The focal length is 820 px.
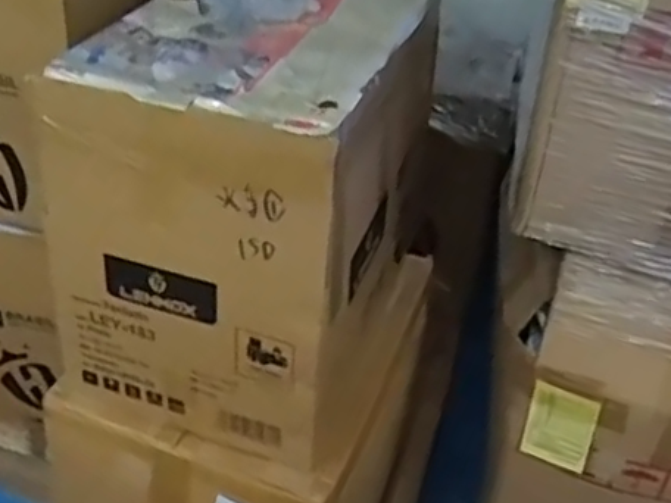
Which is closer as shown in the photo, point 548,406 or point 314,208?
point 314,208

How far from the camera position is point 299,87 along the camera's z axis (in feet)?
2.777

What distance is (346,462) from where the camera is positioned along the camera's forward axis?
1.003 meters

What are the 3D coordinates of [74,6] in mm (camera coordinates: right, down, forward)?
(-301, -282, 903)

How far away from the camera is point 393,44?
35.28 inches

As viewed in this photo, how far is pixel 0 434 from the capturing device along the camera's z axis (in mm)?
1432

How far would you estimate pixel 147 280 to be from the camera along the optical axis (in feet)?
2.863

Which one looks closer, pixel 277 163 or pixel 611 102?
pixel 277 163

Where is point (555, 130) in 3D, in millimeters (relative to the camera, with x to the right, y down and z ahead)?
(226, -128, 865)

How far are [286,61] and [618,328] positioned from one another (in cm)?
47.9

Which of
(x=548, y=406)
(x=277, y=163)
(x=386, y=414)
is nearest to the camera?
(x=277, y=163)

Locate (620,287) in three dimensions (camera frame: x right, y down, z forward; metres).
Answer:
(0.310, 0.037, 0.939)

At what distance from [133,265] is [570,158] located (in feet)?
1.550

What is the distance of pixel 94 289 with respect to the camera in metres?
0.905

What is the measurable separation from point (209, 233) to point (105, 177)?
12.1 cm

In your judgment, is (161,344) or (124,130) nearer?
(124,130)

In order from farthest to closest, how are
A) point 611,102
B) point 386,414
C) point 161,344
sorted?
point 386,414 > point 161,344 > point 611,102

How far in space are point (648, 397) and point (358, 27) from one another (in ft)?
1.763

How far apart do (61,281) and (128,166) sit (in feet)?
0.675

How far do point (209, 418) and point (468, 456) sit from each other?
60.7 centimetres

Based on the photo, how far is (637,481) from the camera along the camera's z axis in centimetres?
105.6

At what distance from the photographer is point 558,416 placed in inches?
41.08

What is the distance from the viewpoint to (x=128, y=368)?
3.149ft
